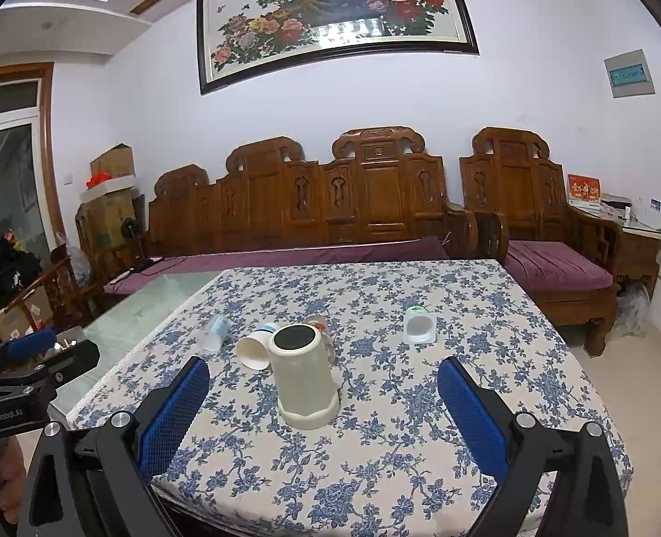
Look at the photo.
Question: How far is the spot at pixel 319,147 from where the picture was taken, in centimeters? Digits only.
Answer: 157.3

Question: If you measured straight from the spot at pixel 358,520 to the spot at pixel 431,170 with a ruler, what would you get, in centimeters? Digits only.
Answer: 155.9

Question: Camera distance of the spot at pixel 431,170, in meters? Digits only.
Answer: 1.432

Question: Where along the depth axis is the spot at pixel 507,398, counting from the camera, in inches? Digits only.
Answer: 13.3

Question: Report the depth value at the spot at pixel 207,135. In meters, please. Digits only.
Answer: 1.678

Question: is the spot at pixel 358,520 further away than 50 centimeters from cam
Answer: No.

